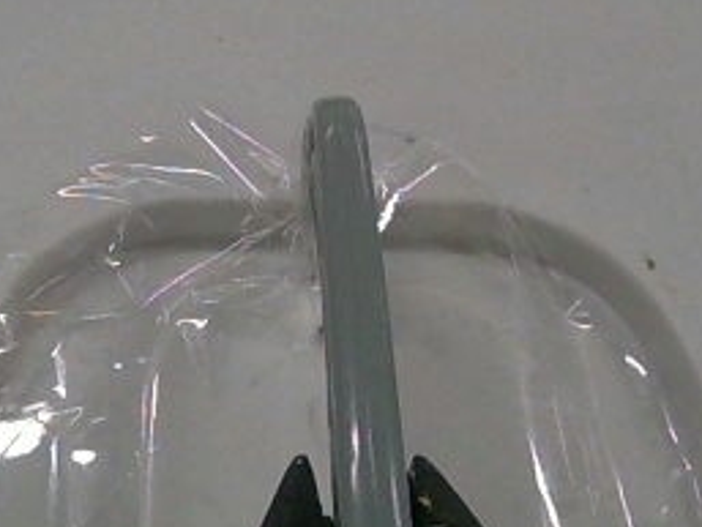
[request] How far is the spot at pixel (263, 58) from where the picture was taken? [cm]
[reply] Looks like 18.1 cm.
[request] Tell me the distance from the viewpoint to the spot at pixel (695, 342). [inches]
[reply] Somewhere near 5.9 in.
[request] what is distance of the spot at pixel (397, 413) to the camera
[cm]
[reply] It's roughly 9.8 cm from the lens.
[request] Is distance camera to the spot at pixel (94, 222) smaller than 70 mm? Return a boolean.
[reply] false
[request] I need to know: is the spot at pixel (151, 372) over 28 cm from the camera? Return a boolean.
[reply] false
